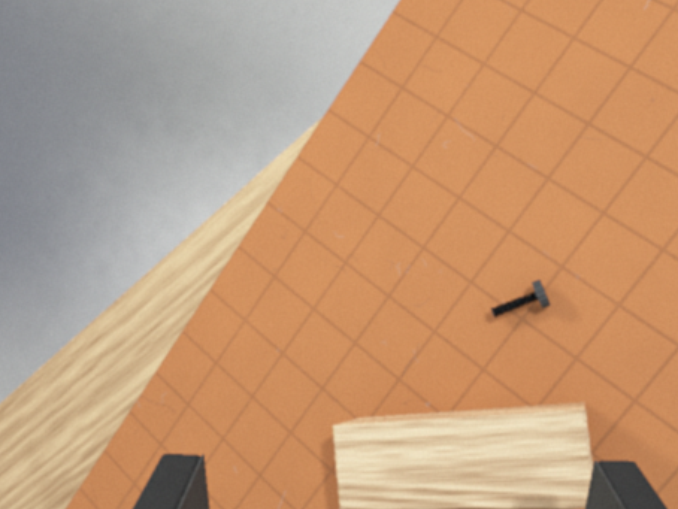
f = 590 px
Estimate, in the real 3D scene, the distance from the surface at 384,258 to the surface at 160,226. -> 133.0 cm
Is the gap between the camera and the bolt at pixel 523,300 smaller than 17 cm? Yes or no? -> no
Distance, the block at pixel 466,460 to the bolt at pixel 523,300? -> 7.2 cm
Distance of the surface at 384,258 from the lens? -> 28.0 cm
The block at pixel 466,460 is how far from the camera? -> 21.8 cm
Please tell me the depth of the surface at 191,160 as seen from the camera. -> 151.4 cm
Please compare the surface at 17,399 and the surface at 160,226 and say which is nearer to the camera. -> the surface at 17,399
